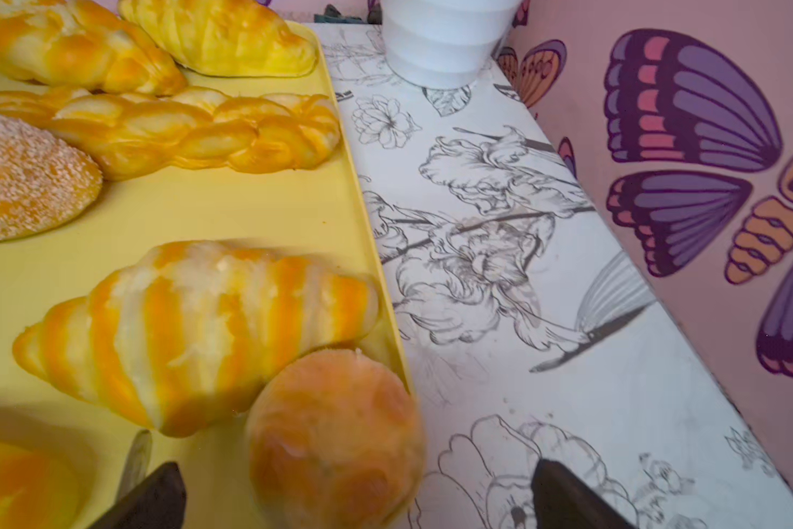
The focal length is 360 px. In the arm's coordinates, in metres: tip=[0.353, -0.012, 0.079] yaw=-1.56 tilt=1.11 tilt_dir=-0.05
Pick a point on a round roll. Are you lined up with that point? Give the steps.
Round roll: pixel (335, 448)
Spot straight below the gripper: (351, 502)
Error right in the picture ≈ -0.007 m
Error up in the picture ≈ 0.014 m
Picture right, in the arm's axes = (cos(yaw), sin(yaw)) = (cos(-1.56), sin(-1.56)) = (0.011, -1.000)
Picture up, in the arm's axes = (-sin(yaw), cos(yaw)) = (1.000, 0.011)
Move = error right × picture right + error up × picture up = -0.007 × (0.011, -1.000) + 0.014 × (1.000, 0.011) = (0.014, 0.007) m
New position = tip + move = (0.353, -0.012) + (0.014, 0.007) = (0.367, -0.005) m
Distance to move = √(0.014² + 0.007²) = 0.016 m
Lined up (within 0.02 m)? 0.016 < 0.02, so yes
